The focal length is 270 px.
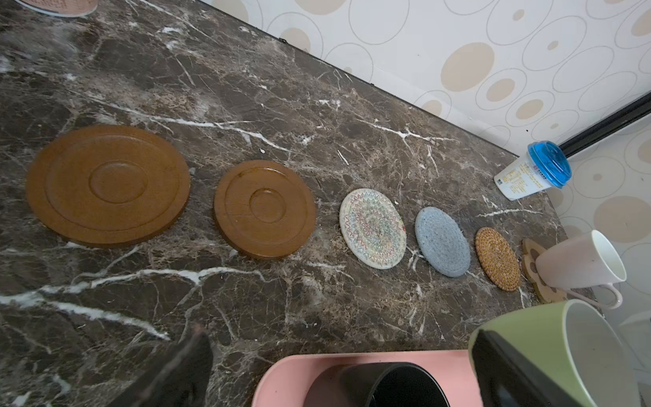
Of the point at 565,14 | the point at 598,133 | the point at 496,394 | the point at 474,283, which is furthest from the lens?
the point at 598,133

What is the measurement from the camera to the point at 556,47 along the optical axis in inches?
19.08

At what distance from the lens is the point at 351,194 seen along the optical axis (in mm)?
357

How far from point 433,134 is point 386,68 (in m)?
0.159

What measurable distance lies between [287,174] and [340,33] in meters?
0.308

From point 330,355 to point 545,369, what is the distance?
17.2cm

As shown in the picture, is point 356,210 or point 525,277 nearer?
point 356,210

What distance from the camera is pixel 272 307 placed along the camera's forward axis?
0.860 ft

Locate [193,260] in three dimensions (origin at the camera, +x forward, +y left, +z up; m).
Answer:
(0.251, 0.118, -0.048)

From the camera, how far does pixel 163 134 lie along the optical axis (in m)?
0.289

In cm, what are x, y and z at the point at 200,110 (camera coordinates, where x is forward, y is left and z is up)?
(32.0, 14.5, 10.3)

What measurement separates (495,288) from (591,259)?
15.9 centimetres

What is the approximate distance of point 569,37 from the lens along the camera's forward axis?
0.468 metres

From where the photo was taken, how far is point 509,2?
16.77 inches

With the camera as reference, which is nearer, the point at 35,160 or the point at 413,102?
the point at 35,160

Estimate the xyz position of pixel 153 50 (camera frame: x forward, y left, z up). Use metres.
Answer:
(0.327, 0.203, 0.171)

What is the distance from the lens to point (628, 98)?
576 millimetres

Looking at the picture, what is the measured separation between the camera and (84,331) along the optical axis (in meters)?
0.202

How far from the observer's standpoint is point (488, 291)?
0.408 meters

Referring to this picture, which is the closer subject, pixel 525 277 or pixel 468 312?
pixel 468 312

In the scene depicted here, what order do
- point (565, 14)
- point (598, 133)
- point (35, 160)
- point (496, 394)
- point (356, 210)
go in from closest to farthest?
point (496, 394)
point (35, 160)
point (356, 210)
point (565, 14)
point (598, 133)

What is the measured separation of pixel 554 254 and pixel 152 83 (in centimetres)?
65.5

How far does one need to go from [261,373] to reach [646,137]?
0.919 meters
